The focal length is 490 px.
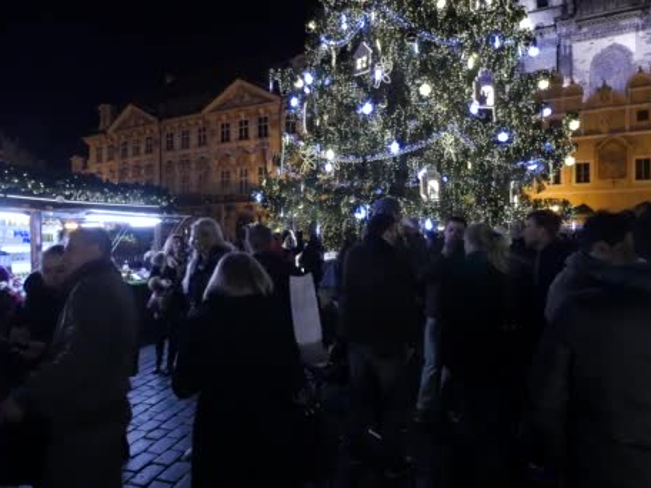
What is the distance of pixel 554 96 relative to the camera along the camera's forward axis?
33.5 m

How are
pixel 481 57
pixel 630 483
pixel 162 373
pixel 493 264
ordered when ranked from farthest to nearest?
pixel 481 57 → pixel 162 373 → pixel 493 264 → pixel 630 483

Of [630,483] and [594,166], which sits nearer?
[630,483]

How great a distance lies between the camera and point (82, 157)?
1818 inches

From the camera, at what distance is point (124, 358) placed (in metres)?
2.57

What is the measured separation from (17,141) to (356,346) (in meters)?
47.9

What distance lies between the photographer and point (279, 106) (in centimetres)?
3544

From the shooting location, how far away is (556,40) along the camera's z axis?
4421 centimetres

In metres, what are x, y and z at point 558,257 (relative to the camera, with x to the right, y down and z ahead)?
(2.27, 0.13, 4.86)

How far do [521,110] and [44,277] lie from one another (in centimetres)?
1531

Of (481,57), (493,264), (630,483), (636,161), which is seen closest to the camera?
(630,483)

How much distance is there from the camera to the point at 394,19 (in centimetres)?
1323

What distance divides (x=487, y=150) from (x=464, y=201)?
1.64 metres

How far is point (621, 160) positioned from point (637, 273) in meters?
34.1

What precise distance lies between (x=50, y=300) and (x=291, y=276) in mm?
1930

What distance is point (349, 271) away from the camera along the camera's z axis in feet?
13.8

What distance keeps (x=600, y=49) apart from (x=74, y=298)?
48774mm

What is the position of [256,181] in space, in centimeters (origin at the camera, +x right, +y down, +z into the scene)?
(-532, -474, 3699)

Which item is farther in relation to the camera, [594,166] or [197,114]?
[197,114]

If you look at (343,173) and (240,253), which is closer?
(240,253)

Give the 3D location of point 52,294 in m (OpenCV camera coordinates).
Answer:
(-1.93, 0.36, 3.35)

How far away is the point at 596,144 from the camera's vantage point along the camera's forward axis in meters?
31.4

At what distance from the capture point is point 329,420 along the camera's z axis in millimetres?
5425
